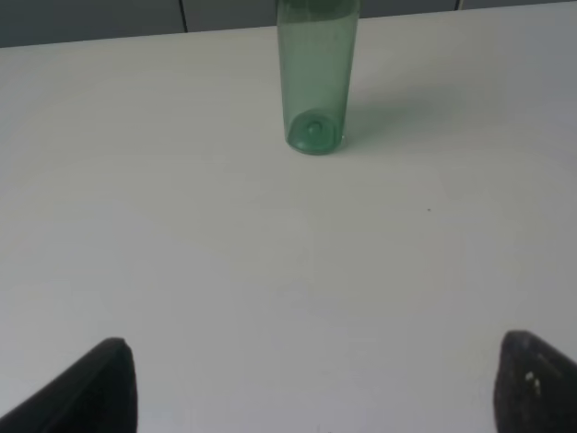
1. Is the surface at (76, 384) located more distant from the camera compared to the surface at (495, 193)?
No.
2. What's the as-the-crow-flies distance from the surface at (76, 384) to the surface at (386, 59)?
About 56.8 cm apart.
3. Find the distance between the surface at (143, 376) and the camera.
Estimated at 37.2 cm.
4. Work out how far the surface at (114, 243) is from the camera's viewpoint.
Depth: 44.6 cm.
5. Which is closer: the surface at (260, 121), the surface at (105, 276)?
The surface at (105, 276), I think.
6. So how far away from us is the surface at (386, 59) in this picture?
It's 61.0 cm away.
